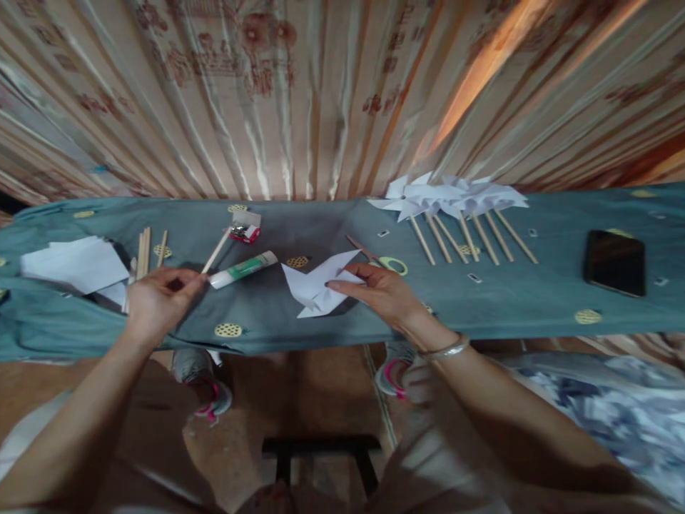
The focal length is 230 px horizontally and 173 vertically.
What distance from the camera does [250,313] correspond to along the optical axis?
1.064ft

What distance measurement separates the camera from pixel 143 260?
0.34 meters

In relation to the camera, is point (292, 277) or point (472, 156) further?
point (472, 156)

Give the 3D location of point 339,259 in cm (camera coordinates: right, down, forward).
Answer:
(-0.6, 0.5, 28.6)

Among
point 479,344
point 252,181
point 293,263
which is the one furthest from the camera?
point 479,344

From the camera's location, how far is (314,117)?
1.604ft

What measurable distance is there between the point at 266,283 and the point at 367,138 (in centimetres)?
52.1

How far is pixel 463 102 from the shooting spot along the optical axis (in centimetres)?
59.9

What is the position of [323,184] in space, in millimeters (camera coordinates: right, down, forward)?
(-60, -276, 675)

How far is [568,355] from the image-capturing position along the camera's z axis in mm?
531

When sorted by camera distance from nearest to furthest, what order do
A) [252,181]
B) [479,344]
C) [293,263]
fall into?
[293,263] → [252,181] → [479,344]

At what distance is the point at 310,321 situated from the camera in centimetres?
34.1

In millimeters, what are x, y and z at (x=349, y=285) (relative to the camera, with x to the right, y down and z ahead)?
(6, 45, 278)

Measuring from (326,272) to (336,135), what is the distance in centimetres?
48.0

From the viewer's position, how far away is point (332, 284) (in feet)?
0.93

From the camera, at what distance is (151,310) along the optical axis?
0.680 feet

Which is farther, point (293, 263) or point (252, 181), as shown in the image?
point (252, 181)

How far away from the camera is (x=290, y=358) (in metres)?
0.66

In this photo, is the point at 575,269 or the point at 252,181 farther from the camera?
the point at 252,181

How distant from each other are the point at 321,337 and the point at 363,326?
6.7 centimetres

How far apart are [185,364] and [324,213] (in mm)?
675

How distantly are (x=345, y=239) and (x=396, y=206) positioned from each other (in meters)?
0.14

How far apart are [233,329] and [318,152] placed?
55.7 centimetres
